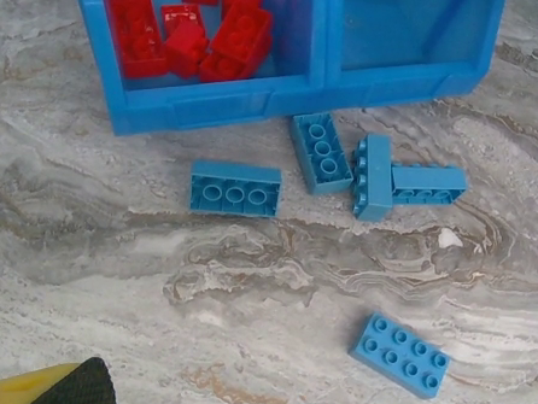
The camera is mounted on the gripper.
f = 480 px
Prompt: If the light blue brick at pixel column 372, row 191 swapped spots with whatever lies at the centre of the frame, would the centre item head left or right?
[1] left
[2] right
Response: [2]

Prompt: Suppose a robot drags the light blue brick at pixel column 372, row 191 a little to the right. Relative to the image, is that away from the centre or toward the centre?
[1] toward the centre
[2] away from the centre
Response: [2]

